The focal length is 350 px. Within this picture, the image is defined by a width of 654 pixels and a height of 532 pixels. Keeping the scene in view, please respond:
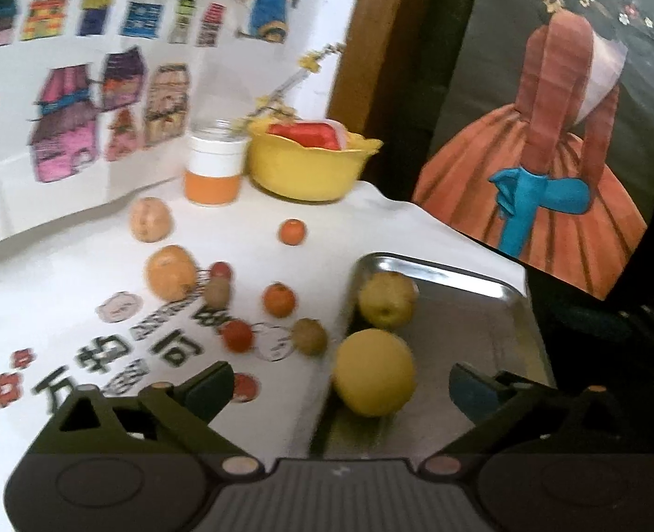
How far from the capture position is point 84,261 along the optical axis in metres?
0.280

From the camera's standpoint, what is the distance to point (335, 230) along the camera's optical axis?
45.5 cm

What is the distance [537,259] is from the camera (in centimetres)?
73.8

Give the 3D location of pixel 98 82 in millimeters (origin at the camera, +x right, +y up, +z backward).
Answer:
(-220, 177, -242)

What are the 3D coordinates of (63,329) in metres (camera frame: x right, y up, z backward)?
(-0.208, -0.046, -0.210)

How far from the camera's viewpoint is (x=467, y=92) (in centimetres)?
65.5

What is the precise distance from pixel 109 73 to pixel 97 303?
21.9 centimetres

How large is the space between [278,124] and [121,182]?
278mm

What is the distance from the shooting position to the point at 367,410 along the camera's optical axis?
204 millimetres

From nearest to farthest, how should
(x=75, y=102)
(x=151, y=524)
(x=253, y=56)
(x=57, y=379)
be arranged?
1. (x=151, y=524)
2. (x=57, y=379)
3. (x=75, y=102)
4. (x=253, y=56)

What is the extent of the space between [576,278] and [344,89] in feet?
2.322

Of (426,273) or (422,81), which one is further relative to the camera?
(422,81)

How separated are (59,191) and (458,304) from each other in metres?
0.433

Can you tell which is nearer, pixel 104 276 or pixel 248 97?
pixel 104 276

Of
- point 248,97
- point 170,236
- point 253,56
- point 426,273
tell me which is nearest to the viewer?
point 170,236

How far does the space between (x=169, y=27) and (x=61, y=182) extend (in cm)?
20.1

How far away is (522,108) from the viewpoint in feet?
2.023

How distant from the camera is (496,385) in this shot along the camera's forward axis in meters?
0.099

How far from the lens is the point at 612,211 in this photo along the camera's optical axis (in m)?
0.604

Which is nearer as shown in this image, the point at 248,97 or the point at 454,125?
the point at 248,97

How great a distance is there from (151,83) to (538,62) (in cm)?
73.9

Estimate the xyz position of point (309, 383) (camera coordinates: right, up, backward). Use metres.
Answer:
(-0.013, -0.083, -0.237)

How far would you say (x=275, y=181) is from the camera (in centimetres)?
47.3
